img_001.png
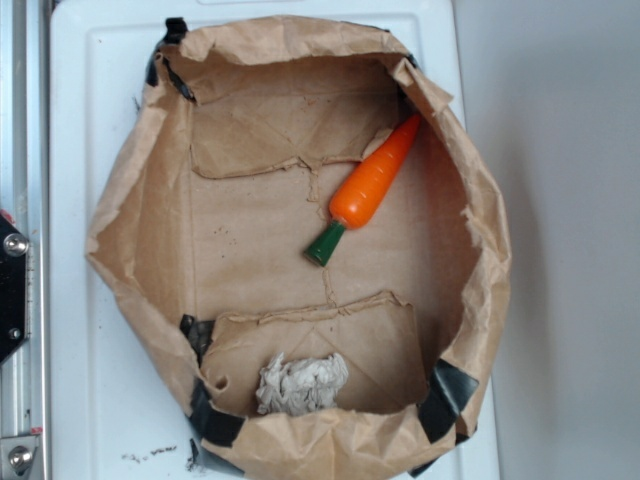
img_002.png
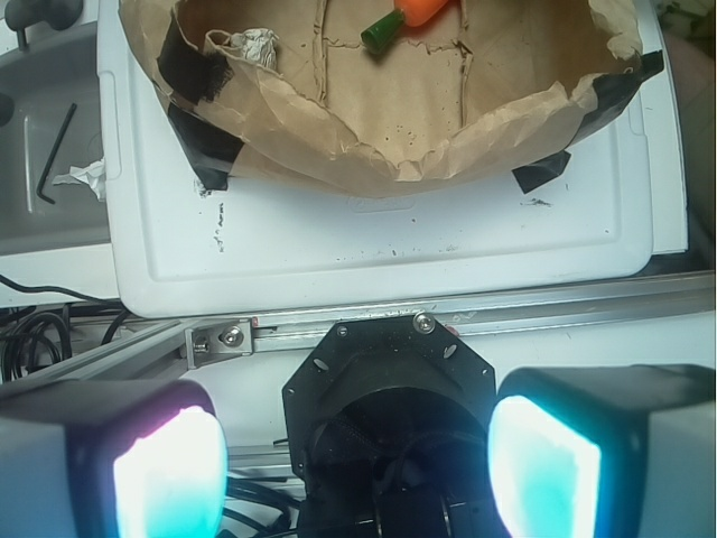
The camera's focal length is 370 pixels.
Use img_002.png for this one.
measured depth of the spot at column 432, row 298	29.4 cm
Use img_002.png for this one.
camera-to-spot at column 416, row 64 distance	28.5 cm
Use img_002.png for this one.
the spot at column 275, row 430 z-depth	30.6 cm
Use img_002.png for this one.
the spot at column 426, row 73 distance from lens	28.4 cm
